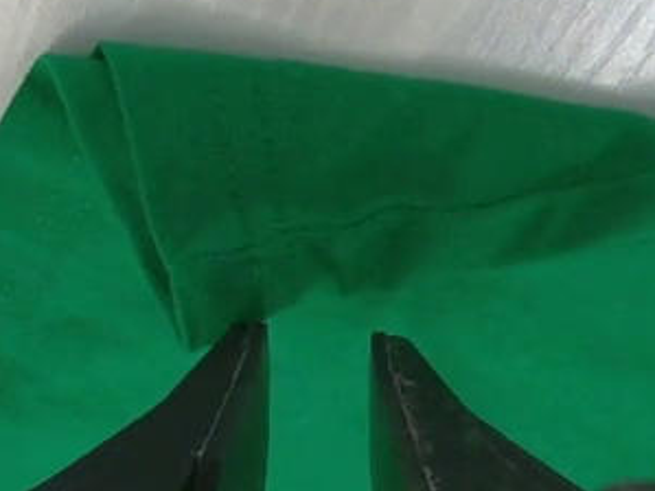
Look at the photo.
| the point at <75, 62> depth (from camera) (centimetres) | 15.3 |
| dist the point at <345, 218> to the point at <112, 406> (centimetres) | 7.6 |
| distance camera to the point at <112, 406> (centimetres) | 20.5 |
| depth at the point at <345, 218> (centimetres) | 16.1 |
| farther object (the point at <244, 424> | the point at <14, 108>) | point at <14, 108> |
